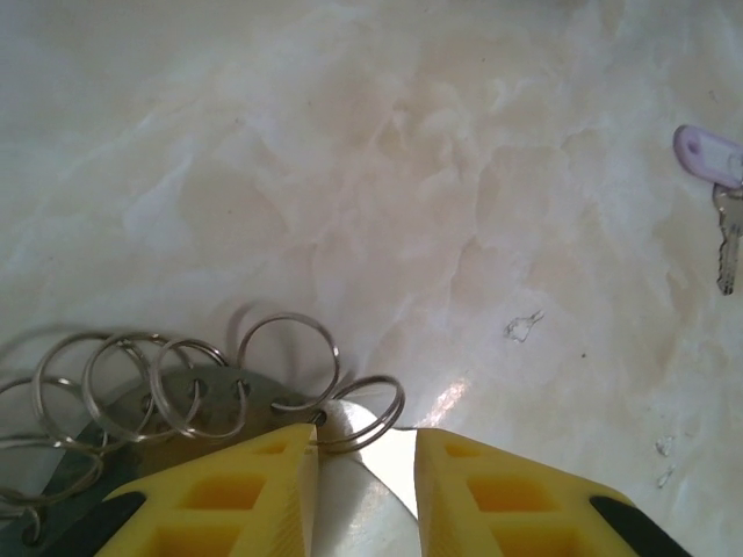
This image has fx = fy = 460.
how far up or down should you move the gripper, in its own frame, to line up on the lilac key seen at (708, 156)? Answer in m.

up by 0.037 m

By how much should the gripper move forward to bring its tips level with the lilac key seen at (708, 156)? Answer in m.

0.124 m

How far ahead along the tool axis is the small scuff seen at (517, 330) from the TCP? Answer in m.

0.047 m

